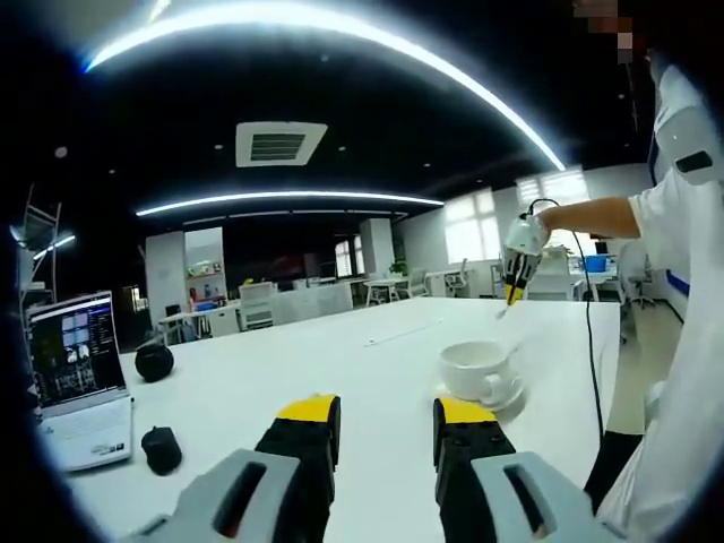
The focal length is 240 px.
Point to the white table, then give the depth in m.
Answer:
[339, 373], 0.474 m

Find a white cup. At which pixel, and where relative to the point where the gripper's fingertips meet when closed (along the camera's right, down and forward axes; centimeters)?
[475, 368], offset (11.9, 4.8, 13.5)

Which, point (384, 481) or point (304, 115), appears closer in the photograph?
point (384, 481)

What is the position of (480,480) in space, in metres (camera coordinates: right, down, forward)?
(0.028, 0.054, 0.045)

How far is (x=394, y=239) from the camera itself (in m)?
6.19

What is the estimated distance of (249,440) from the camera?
240 mm

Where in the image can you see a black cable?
(589, 351)

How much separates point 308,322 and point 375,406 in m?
0.81

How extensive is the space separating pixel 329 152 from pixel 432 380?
3.09m

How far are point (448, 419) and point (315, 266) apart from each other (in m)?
5.59

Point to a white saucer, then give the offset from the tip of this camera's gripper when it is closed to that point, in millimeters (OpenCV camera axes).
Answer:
(502, 396), offset (155, 84, 119)

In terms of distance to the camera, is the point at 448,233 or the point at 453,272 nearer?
the point at 453,272

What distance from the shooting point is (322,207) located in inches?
196.71

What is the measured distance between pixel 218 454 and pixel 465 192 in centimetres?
562.5

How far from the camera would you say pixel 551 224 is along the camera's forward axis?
38.2 cm

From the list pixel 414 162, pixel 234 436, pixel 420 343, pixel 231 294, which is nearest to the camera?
pixel 234 436

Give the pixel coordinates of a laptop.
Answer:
[77,379]

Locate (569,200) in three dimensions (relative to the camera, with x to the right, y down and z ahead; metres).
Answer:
(3.207, -1.450, 2.867)

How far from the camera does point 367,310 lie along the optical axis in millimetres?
1225

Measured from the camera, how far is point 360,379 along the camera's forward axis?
437 millimetres

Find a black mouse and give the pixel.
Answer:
(161, 448)

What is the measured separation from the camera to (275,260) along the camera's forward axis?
198.49 inches

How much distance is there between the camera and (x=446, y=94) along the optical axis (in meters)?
1.72
